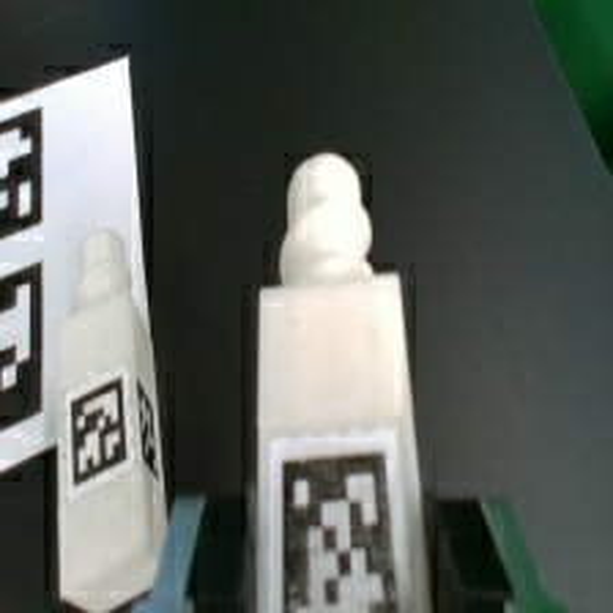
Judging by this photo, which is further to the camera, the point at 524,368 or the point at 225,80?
the point at 225,80

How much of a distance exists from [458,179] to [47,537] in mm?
215

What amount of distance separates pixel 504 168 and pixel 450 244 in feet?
0.142

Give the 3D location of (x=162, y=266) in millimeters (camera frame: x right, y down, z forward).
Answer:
(-74, -10, 216)

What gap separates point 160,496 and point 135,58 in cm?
15.5

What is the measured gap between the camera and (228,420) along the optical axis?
7.62 inches

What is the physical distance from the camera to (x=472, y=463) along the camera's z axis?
0.188 meters

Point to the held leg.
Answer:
(335, 357)

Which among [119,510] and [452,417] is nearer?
[119,510]

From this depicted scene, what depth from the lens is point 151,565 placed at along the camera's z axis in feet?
0.512

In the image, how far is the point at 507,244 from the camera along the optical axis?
22.0 centimetres

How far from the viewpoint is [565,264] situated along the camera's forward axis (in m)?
0.216

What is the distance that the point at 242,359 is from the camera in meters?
0.202

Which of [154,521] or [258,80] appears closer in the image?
[154,521]

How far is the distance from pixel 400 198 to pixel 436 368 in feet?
0.184

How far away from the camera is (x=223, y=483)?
0.608ft

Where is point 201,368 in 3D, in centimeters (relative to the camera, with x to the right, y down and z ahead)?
(-5.1, 1.7, 20.1)

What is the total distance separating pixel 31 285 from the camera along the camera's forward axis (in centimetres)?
21.1
